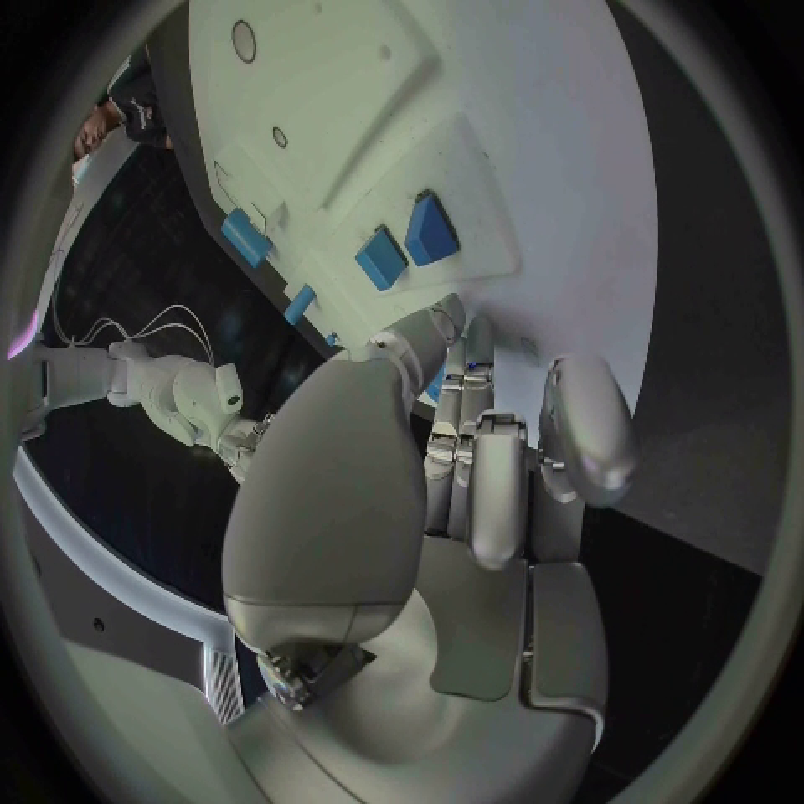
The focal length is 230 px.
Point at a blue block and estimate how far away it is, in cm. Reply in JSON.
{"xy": [431, 235], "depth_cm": 7.4}
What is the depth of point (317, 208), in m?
0.113
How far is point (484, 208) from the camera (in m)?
0.065
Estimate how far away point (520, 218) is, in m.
0.064
